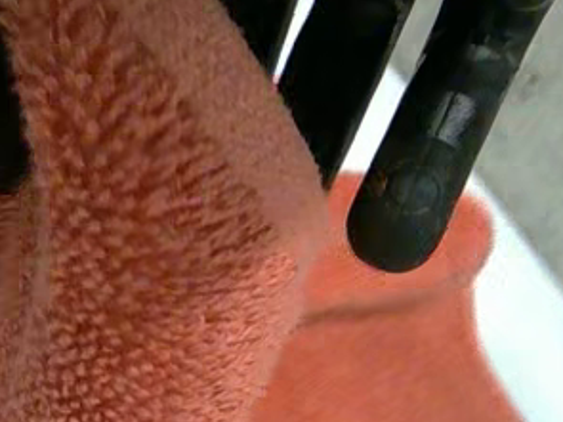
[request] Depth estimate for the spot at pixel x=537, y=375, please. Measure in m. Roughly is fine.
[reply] Looks like 0.46 metres.
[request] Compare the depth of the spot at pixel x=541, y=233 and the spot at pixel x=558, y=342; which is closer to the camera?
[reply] It looks like the spot at pixel x=558, y=342 is nearer.
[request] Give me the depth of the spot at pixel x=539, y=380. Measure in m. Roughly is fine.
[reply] Roughly 0.46 metres.
